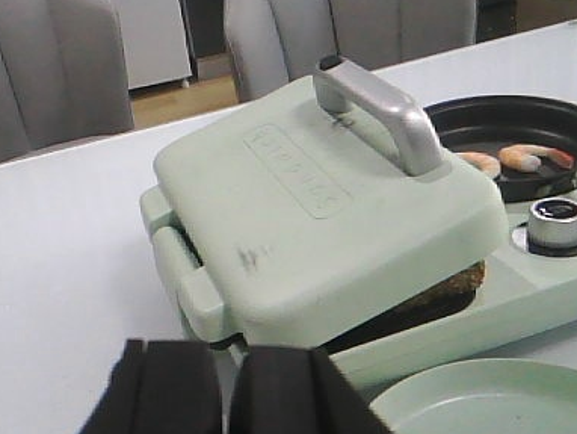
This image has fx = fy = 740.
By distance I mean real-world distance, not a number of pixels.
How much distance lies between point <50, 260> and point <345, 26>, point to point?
roughly 957mm
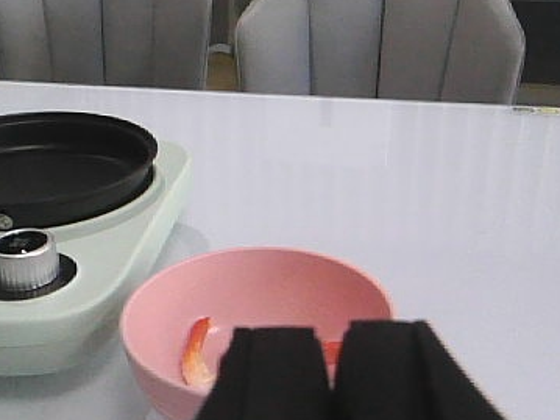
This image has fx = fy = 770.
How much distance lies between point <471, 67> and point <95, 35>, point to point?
roughly 932mm
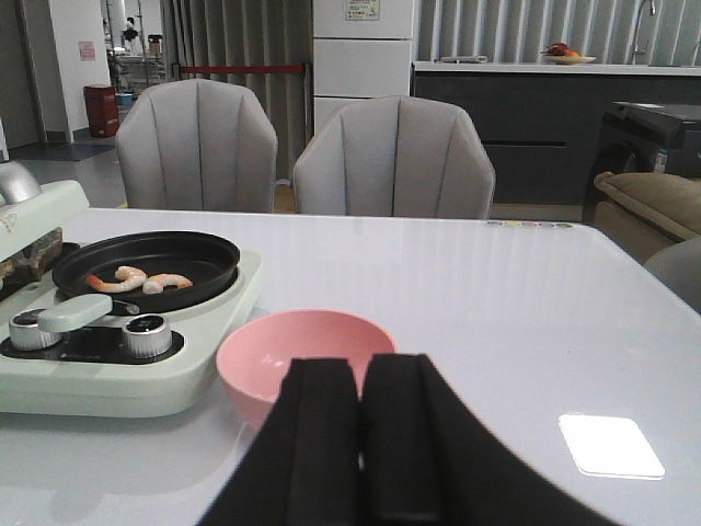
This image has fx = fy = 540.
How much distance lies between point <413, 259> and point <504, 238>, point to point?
roughly 172mm
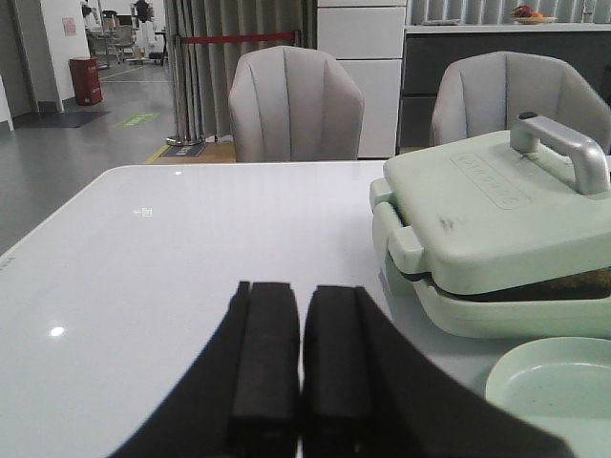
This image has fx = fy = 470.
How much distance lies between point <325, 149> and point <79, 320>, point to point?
roughly 1382mm
